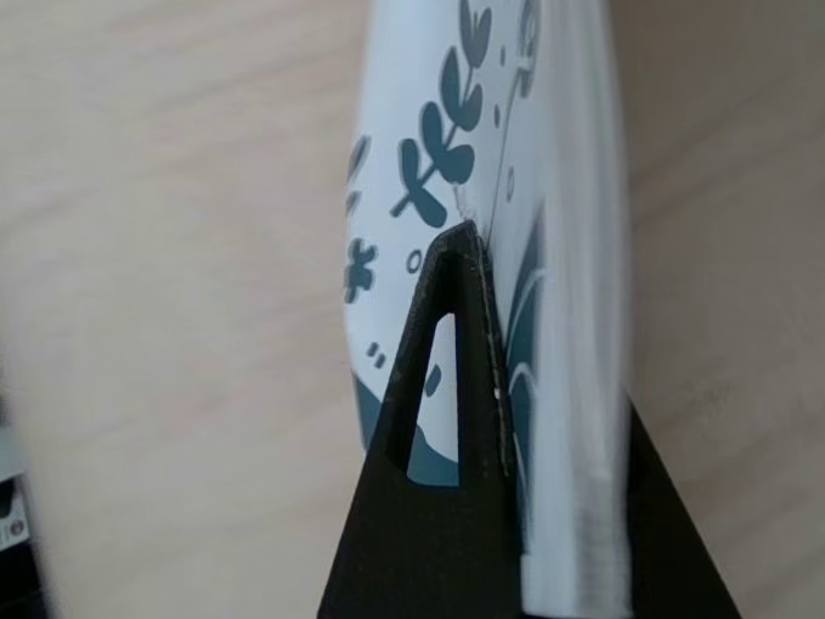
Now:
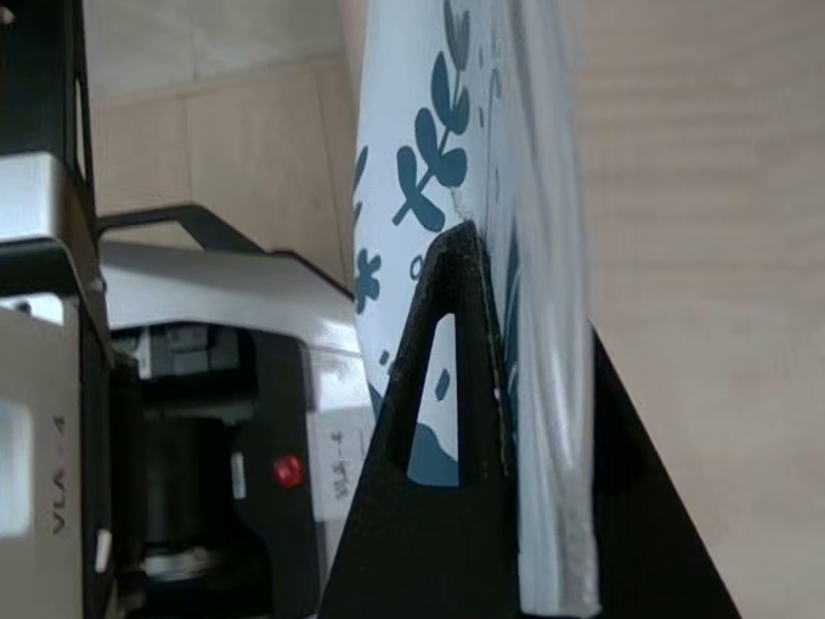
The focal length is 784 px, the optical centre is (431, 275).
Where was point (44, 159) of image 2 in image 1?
out of view
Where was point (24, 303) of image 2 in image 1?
out of view
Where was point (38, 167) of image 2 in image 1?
out of view
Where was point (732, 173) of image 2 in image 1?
out of view
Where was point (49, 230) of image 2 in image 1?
out of view
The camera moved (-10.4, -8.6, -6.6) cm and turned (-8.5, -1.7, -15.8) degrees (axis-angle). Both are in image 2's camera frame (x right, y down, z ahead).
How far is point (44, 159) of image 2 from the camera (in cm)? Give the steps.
In image 1: out of view, so can't triangulate
Depth by eye ≈ 46.8 cm
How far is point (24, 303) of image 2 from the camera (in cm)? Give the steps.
In image 1: out of view, so can't triangulate
Depth by eye ≈ 45.2 cm
